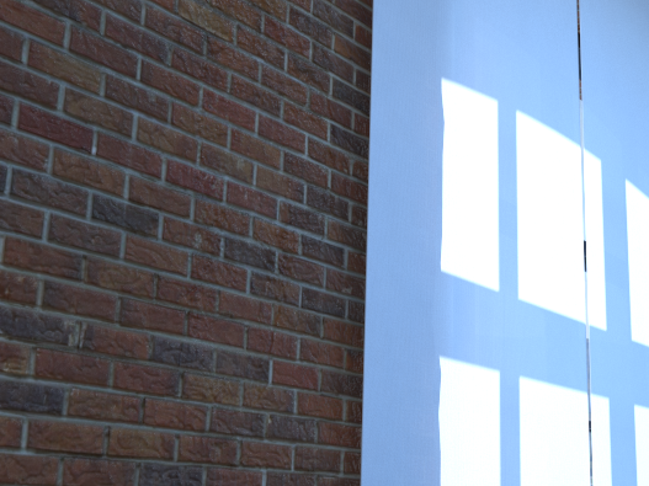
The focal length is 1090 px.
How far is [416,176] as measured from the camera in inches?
121

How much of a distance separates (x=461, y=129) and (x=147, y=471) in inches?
60.2

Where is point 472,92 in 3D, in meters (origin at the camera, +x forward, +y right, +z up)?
(3.40, 0.46, 0.47)

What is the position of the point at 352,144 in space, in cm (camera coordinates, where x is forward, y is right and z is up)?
(299, 8, 27)

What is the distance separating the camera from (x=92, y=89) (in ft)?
7.53

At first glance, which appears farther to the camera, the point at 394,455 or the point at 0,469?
the point at 394,455

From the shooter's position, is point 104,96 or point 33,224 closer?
point 33,224

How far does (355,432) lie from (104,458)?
81 cm

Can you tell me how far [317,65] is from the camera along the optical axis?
2.91 metres

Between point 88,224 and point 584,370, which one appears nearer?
point 88,224

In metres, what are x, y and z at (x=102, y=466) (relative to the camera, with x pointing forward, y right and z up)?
(2.19, -0.43, -0.44)

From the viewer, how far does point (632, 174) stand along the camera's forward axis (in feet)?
14.3

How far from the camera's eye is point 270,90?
2742 mm

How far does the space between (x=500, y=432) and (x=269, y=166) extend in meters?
1.15

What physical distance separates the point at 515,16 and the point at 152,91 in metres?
1.71

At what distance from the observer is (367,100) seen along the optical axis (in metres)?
3.07

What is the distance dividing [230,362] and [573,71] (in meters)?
2.12

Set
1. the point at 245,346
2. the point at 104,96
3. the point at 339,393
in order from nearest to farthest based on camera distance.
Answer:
1. the point at 104,96
2. the point at 245,346
3. the point at 339,393

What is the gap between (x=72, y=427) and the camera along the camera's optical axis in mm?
2144

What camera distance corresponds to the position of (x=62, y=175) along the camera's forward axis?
221cm

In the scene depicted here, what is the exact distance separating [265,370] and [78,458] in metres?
0.56

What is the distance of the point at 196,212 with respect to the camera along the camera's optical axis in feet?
8.15

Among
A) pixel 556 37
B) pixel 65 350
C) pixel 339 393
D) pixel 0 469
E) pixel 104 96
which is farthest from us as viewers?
pixel 556 37
